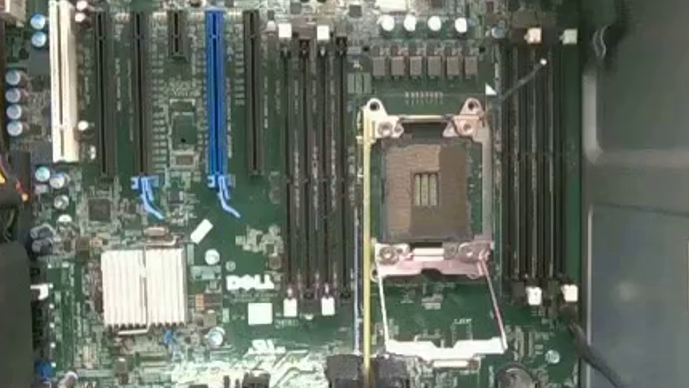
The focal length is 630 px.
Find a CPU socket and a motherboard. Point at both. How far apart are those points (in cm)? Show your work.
CPU socket: pixel (436, 157), depth ≈ 35.8 cm
Motherboard: pixel (300, 138), depth ≈ 35.2 cm
Gap across the image ≈ 7.7 cm
Depth gap = 35.8 − 35.2 = 0.6 cm
Total distance = √(gap across the image² + depth gap²) = √(7.7² + 0.6²) = 7.7 cm
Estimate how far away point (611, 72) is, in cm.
34.0
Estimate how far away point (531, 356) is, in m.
0.368
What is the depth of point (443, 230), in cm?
35.9
